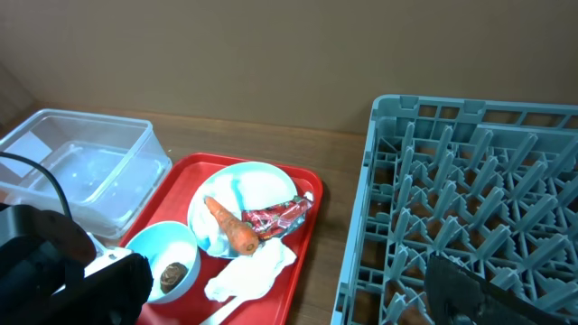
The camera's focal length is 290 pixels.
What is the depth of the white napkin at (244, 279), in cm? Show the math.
True size ≈ 11.0 cm
Edge pixels: (220, 301), (284, 246)
Size in the image = √((284 - 220)² + (301 - 246)²) = 84 px
Distance from the camera = focal length · true size / size in the image = 290 · 11.0 / 84 = 38.0 cm
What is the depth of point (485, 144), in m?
0.442
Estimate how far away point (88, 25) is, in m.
0.574
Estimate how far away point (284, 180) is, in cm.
49.7
